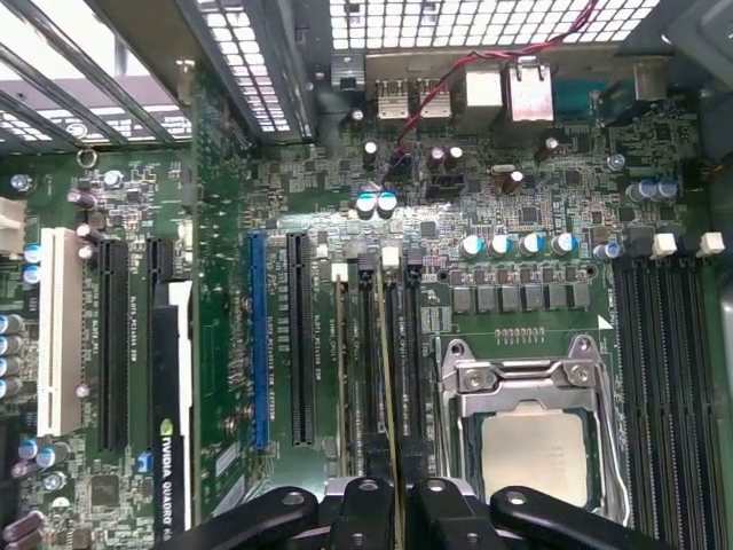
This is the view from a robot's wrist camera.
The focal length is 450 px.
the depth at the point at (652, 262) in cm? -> 19.3cm
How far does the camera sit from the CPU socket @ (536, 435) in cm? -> 18.8cm
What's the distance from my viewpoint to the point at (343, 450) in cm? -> 19.2cm
